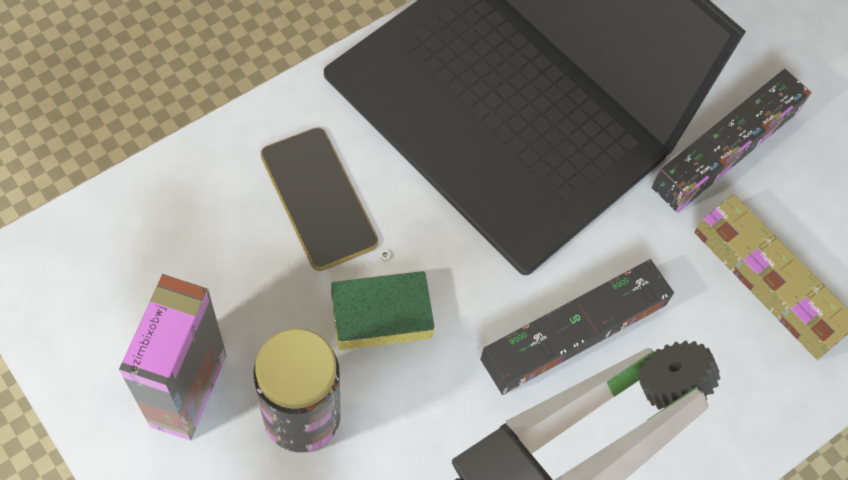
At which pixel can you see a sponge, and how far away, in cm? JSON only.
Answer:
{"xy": [382, 310], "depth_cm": 119.0}

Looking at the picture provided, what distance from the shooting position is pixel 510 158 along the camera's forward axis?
129.3 centimetres

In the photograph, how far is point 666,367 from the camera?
87.2 cm

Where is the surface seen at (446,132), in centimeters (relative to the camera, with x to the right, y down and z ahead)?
(2.4, -11.6, 130.2)

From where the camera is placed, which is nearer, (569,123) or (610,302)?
(610,302)

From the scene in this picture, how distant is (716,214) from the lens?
1250 mm

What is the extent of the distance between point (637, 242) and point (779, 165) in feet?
0.62

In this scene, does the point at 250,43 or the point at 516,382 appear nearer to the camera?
the point at 516,382

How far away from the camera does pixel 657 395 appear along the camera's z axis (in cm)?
86.0

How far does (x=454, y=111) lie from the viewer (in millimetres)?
1313

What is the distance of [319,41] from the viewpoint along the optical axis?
207.4 centimetres

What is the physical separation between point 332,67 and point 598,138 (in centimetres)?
30.0

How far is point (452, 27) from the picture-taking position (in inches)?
53.46

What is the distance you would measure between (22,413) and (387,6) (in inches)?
35.78

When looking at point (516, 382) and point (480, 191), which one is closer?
point (516, 382)

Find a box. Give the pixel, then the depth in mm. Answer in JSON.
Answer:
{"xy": [576, 326], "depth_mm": 1190}

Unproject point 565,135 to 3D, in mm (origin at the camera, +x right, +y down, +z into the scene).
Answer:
(153, -113, 1309)

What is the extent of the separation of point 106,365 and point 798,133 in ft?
2.56

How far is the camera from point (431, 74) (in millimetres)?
1332
